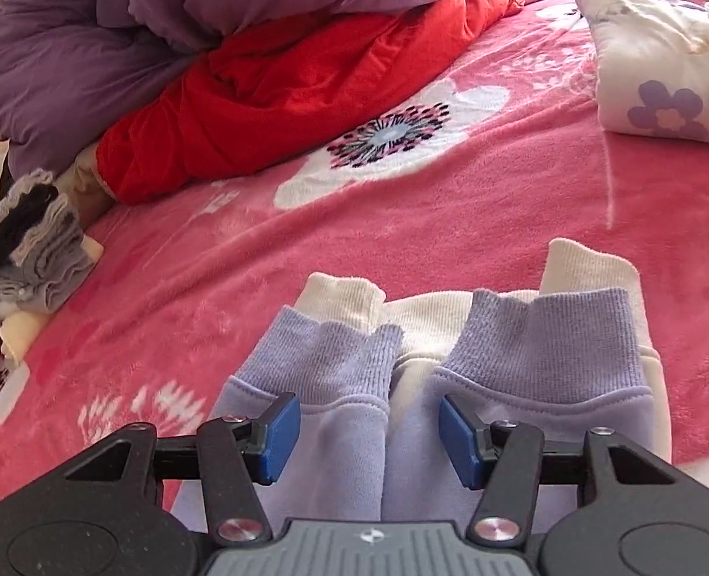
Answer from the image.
Depth-wise, of the point at [183, 170] and the point at [672, 164], the nearer is the point at [672, 164].
In camera coordinates, the point at [672, 118] has a depth of 21 centimetres.
In this image, the depth of the point at [470, 69] is roughly 45 centimetres.
The camera sees the point at [463, 262] at a depth of 24 centimetres.
Looking at the point at [223, 104] and the point at [509, 267], what sits nearer the lens is the point at [509, 267].
